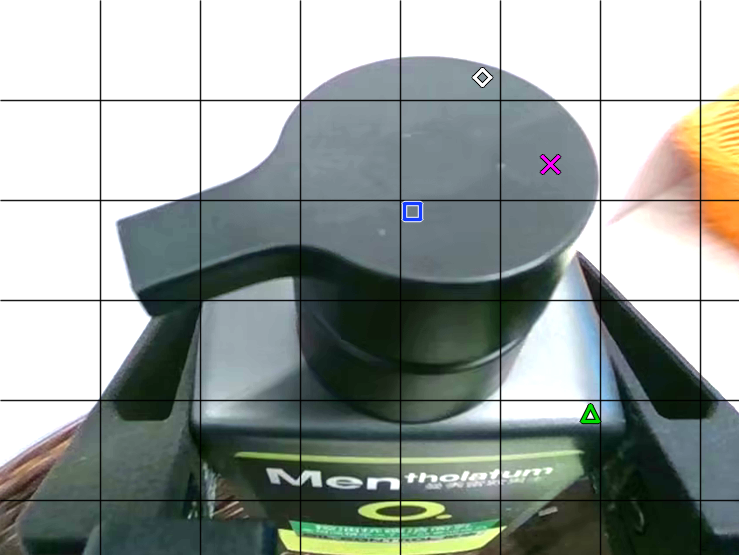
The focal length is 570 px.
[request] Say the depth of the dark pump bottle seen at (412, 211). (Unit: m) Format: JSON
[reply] {"estimate_m": 0.062}
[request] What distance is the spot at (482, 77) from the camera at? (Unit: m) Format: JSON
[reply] {"estimate_m": 0.076}
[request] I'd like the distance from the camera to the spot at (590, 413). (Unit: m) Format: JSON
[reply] {"estimate_m": 0.085}
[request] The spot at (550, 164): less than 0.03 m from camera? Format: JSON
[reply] {"estimate": false}
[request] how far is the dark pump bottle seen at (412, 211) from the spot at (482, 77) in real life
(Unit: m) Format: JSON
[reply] {"estimate_m": 0.026}
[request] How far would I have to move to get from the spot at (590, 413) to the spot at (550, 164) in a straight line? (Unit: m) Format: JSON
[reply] {"estimate_m": 0.040}
